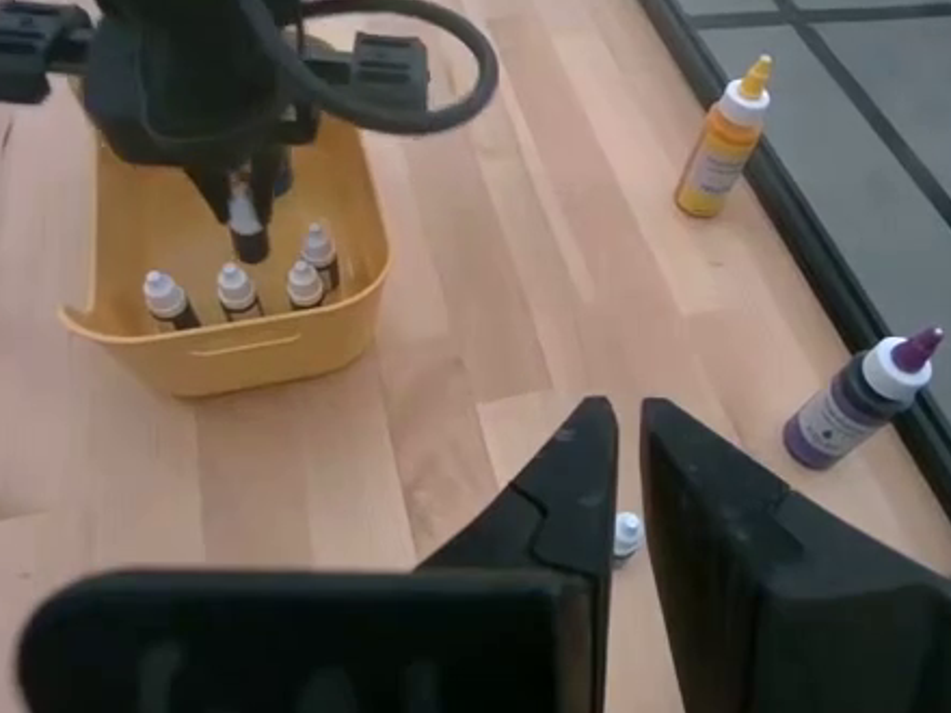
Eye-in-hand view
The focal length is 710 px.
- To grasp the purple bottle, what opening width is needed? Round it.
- I'd say 3 centimeters.
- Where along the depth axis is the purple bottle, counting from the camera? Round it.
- Approximately 33 centimeters.
